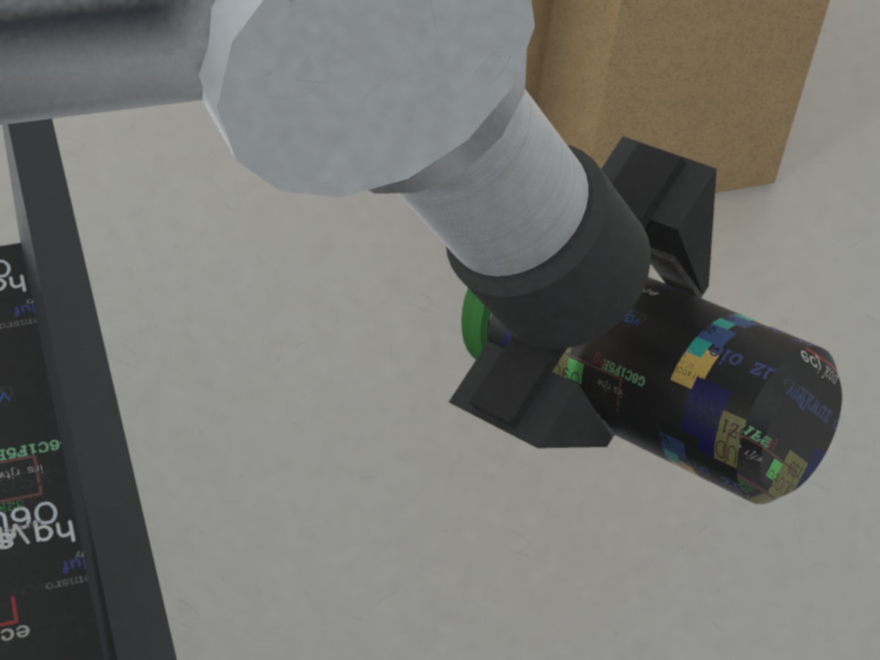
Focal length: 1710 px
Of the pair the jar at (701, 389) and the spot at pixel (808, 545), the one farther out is the spot at pixel (808, 545).
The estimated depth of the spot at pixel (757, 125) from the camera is 209 cm.
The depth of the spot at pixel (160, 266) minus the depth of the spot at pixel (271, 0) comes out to 160 cm.
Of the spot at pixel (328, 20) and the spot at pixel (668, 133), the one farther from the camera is the spot at pixel (668, 133).
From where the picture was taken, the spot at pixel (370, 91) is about 46 cm away.
